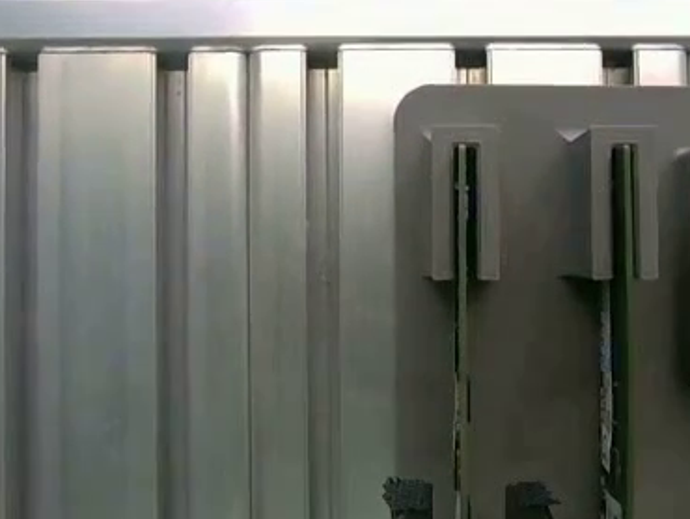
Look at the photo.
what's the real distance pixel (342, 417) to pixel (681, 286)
94 mm or so.
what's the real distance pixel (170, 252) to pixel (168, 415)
43 mm or so.
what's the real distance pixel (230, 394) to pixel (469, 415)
63 mm or so.
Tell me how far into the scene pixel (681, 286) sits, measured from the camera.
It's 178 mm away.
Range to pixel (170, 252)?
It's about 203 mm away.
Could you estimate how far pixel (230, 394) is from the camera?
Roughly 199 mm from the viewpoint.
